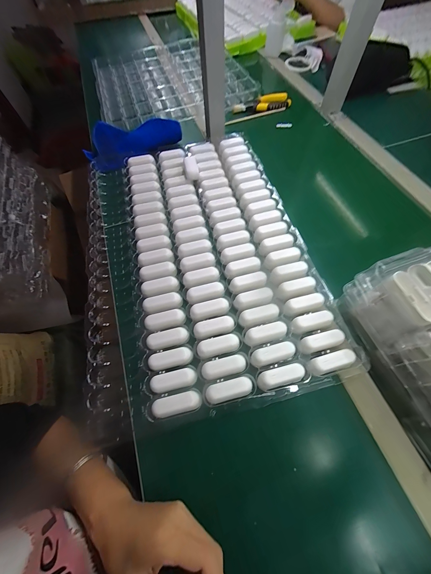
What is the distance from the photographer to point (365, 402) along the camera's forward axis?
1.079 feet

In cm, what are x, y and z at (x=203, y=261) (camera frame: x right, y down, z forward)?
(-2.1, -4.4, 39.1)

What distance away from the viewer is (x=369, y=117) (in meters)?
0.695

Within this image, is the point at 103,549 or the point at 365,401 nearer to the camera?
the point at 103,549

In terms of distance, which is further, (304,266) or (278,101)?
(278,101)

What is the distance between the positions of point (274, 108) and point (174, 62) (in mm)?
415

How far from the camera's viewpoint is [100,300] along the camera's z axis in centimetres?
38.4

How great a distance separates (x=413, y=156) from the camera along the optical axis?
570 millimetres

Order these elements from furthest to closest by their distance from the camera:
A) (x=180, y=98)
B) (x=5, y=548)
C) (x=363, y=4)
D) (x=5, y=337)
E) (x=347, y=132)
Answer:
(x=5, y=337), (x=180, y=98), (x=347, y=132), (x=363, y=4), (x=5, y=548)

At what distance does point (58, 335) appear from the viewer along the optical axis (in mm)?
913

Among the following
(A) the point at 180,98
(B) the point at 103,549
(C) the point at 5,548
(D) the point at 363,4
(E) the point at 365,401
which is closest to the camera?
(C) the point at 5,548

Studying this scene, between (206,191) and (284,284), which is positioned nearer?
(284,284)

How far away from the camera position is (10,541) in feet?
0.571

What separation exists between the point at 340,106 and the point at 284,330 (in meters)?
0.656

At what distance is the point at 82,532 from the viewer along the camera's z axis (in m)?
0.244

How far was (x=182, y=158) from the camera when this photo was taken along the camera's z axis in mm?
504

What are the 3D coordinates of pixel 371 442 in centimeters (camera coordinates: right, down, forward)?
(24.4, 24.4, 34.5)

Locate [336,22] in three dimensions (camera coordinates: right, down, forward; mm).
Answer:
(438, -958, 799)

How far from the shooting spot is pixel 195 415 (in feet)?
1.022

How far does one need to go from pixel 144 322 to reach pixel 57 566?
0.249 m

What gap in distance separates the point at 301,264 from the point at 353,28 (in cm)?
51.6

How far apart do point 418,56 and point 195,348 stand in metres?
1.070

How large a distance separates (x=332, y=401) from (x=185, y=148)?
2.029 feet
